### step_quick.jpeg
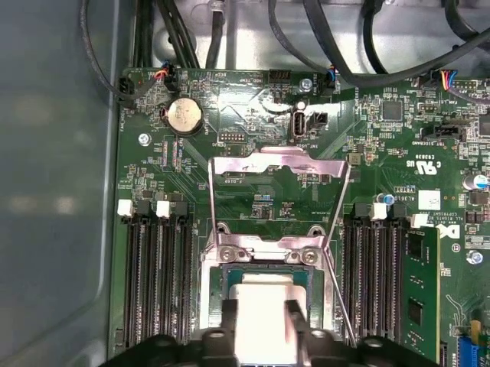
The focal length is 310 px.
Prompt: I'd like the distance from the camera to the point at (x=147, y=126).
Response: about 7.1 inches

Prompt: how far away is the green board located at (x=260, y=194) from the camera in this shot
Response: about 7.0 inches

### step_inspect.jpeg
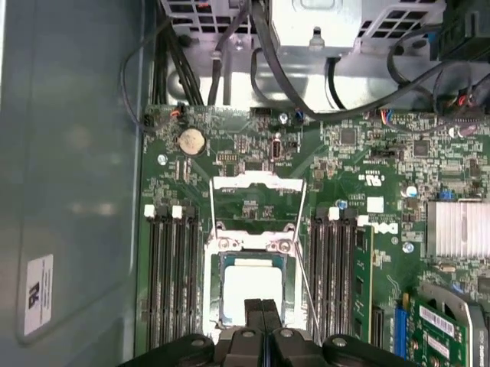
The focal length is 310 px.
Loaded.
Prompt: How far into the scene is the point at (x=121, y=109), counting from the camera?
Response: about 8.1 inches

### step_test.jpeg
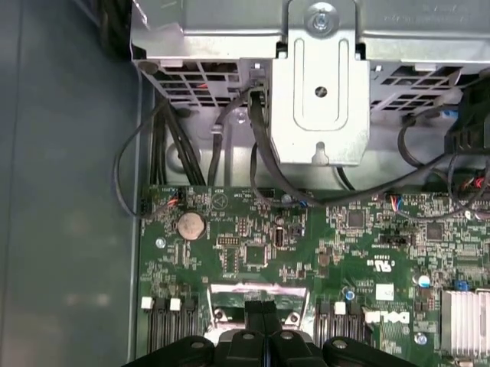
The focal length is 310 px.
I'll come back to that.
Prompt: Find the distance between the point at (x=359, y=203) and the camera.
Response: about 8.9 inches

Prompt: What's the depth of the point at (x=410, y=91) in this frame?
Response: about 7.5 inches

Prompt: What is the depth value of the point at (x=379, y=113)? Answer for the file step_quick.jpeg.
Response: about 7.1 inches

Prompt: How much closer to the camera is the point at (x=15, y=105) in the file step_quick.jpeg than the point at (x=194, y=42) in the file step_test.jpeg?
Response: 2.0 inches

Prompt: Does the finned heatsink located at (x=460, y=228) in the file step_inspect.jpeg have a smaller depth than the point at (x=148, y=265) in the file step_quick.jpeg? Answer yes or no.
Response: no

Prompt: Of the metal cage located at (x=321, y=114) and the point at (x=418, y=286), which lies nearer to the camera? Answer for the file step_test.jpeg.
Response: the metal cage located at (x=321, y=114)

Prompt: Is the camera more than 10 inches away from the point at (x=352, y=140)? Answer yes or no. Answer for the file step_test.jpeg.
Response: no

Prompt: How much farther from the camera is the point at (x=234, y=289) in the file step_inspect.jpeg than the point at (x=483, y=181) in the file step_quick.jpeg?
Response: 2.3 inches

